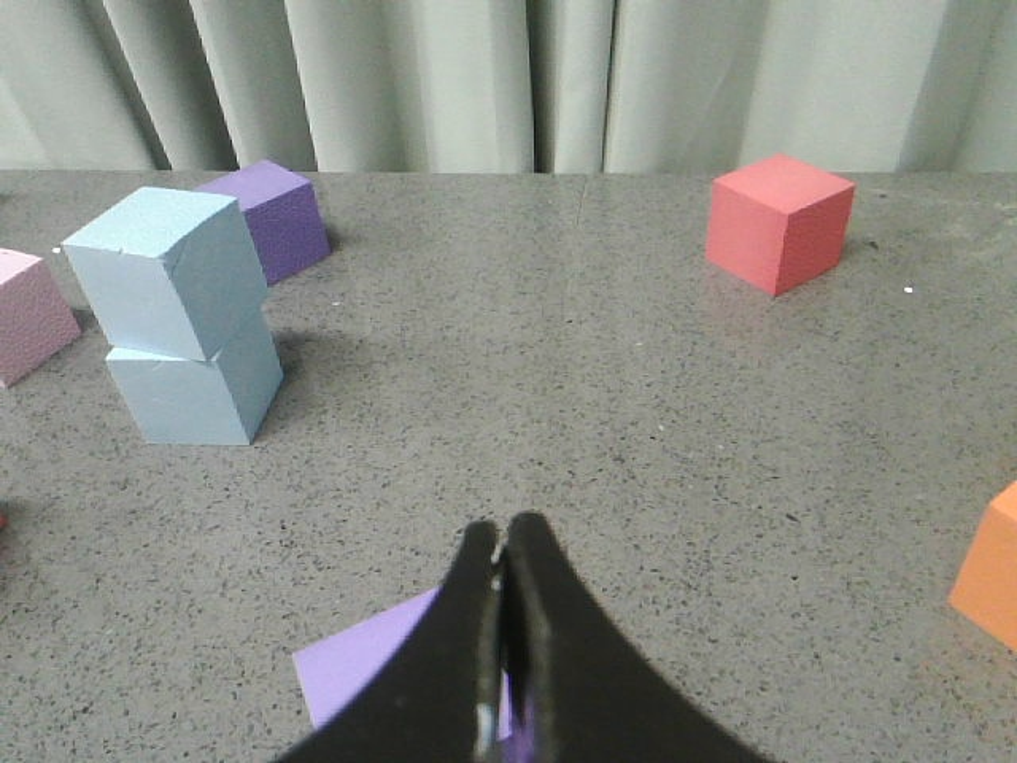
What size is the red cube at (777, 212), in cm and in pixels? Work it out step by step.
True size ≈ 8.8 cm
Opposite edges: (761, 288), (790, 158)
Apparent size = √((790 - 761)² + (288 - 158)²) = 133 px
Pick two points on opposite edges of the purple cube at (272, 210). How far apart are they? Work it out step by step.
True size ≈ 8.2 cm
Opposite edges: (240, 169), (313, 263)
Apparent size = √((313 - 240)² + (263 - 169)²) = 119 px
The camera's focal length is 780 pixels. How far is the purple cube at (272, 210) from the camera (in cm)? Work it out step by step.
Depth = focal length × true size / apparent size = 780 × 8.2 / 119 = 53.7 cm
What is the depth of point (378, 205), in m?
0.636
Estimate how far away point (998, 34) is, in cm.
57.6
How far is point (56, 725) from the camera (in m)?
0.313
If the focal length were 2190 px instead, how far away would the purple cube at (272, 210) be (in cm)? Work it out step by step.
Depth = focal length × true size / apparent size = 2190 × 8.2 / 119 = 150.9 cm
